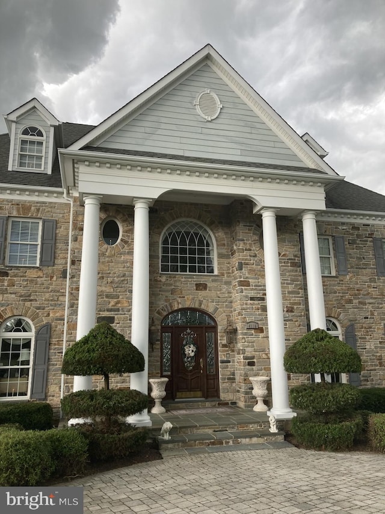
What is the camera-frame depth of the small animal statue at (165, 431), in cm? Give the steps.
Edge pixels: (168, 421), (164, 439)
Physical size across the view ≈ 38.7 cm
Apparent size = √((168 − 164)² + (439 − 421)²) = 18 px
Focal length ≈ 400 px
Depth = focal length × physical size / apparent size = 400 × 38.7 / 18 = 860.0 cm
